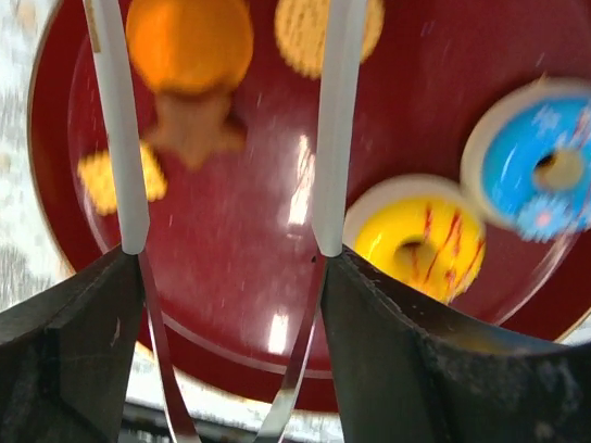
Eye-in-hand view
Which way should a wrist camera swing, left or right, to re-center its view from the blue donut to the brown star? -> left
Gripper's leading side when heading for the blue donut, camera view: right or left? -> right
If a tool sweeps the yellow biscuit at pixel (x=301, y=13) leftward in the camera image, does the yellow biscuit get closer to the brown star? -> yes
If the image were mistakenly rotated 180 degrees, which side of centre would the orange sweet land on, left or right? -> right
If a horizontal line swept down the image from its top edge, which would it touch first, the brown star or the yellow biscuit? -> the yellow biscuit
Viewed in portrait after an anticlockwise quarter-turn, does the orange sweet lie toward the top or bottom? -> bottom
